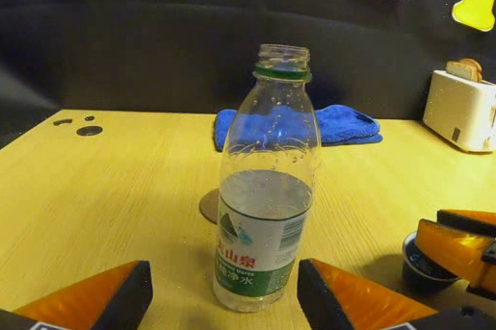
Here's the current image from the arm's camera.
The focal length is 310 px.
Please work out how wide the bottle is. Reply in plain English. Roughly 5.7cm.
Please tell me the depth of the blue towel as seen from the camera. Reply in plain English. Roughly 56.5cm from the viewpoint.
